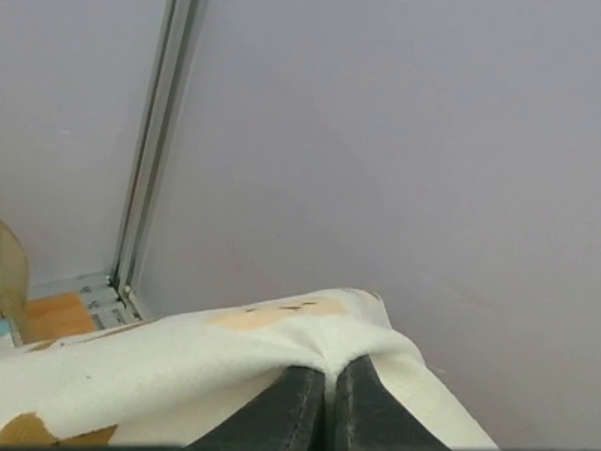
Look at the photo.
Work out how far the point at x=345, y=168 is from the camera's viewpoint. Give it in metres. Roughly is fine.
The depth is 0.52 m.
Depth check: which is nearer the camera, the point at x=217, y=364 or the point at x=0, y=97?
The point at x=217, y=364.
Find the distance between the point at x=123, y=300 and the camera. Give it in metres. Roughly is fine.
It's roughly 0.86 m from the lens.
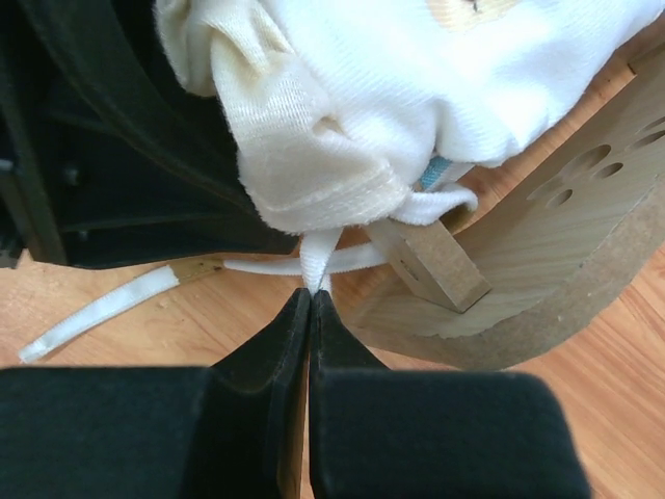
Work out how far the point at x=629, y=108 is from the camera's viewpoint. Give it in metres. Roughly is fine.
The depth is 0.19 m.
Depth check: which is nearer the camera, the point at x=181, y=324 or the point at x=561, y=421?
The point at x=561, y=421.
Find the distance between the point at x=600, y=409 and the camera. Give it in metres. Roughly is fine.
It's roughly 0.27 m from the lens.
